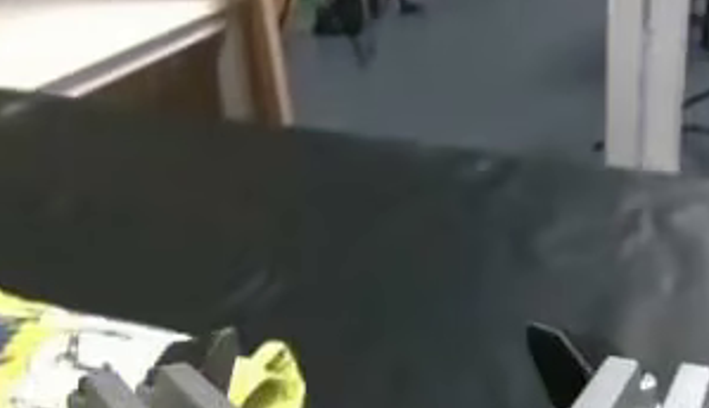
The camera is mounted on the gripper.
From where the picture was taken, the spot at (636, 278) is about 0.49 meters away.
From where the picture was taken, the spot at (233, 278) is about 0.53 meters away.
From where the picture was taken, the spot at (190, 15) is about 1.30 meters away.
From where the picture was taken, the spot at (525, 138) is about 2.70 meters away.
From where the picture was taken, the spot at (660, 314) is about 0.46 meters away.
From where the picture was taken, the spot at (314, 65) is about 3.62 meters away.
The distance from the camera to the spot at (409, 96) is 3.17 meters.
